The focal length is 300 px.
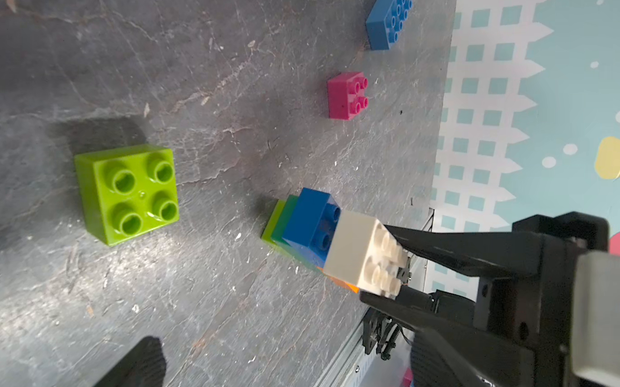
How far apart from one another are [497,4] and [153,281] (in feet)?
2.392

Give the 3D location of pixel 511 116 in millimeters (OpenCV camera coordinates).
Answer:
(394, -144, 633)

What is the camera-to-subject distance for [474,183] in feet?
2.308

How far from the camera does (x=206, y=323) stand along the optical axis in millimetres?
190

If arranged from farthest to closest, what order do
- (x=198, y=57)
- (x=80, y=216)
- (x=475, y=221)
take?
1. (x=475, y=221)
2. (x=198, y=57)
3. (x=80, y=216)

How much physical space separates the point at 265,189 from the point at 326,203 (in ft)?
0.175

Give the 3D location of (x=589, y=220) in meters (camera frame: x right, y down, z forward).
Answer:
(0.142, 0.013, 0.169)

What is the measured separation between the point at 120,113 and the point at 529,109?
27.95 inches

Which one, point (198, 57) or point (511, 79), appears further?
point (511, 79)

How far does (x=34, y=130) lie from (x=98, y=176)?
27mm

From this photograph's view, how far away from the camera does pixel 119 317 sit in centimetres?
14.0

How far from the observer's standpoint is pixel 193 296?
0.177 m

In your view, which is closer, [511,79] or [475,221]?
[511,79]

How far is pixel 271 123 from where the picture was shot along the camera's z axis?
20.8cm

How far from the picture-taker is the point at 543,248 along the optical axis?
0.170 meters

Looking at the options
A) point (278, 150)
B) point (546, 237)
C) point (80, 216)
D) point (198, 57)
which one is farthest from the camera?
point (278, 150)

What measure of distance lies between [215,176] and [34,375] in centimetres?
11.2

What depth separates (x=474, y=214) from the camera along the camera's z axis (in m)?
0.723

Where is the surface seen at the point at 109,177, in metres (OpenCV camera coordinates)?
(-0.074, -0.005, 0.105)

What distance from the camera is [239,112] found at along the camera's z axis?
0.592 ft

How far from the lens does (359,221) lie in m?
0.167

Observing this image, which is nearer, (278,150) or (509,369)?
(509,369)

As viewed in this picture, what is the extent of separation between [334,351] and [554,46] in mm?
618
